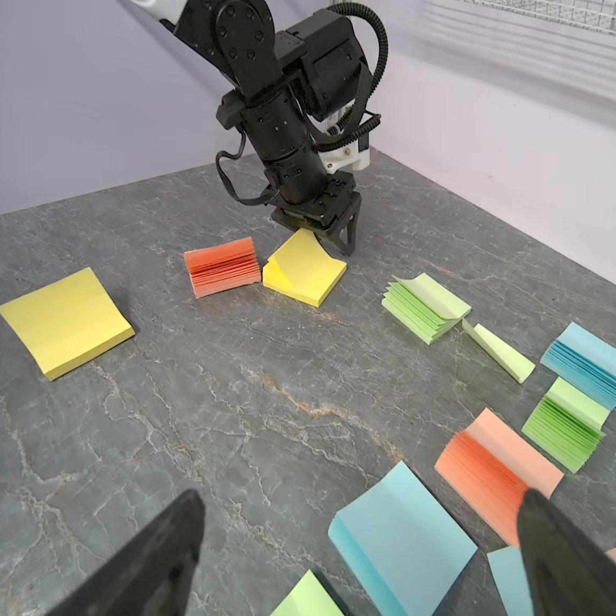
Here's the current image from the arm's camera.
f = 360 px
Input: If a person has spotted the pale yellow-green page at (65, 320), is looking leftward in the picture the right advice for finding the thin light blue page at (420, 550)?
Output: No.
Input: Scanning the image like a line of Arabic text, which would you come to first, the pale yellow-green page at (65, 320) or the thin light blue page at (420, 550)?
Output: The thin light blue page.
